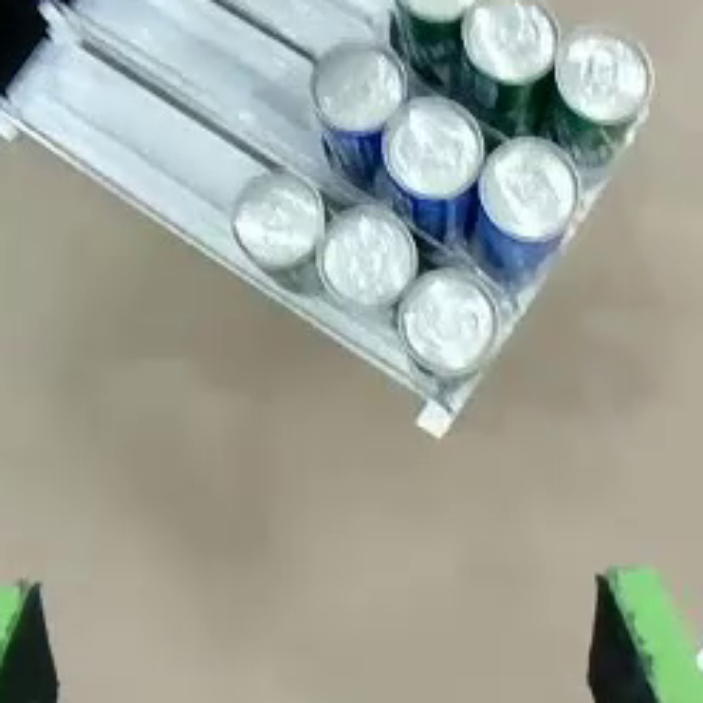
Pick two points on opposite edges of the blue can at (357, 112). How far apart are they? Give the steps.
Real size ≈ 4.0 cm
Edge pixels: (313, 98), (386, 122)
Size in pixels = √((386 - 313)² + (122 - 98)²) = 77 px
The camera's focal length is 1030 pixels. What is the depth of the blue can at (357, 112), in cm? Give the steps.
Distance = focal length × real size / size in pixels = 1030 × 4.0 / 77 = 53.5 cm
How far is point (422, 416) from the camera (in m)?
0.631
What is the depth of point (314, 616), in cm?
62.6
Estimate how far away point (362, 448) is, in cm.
64.0
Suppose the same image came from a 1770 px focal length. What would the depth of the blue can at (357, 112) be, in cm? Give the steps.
Distance = focal length × real size / size in pixels = 1770 × 4.0 / 77 = 91.9 cm
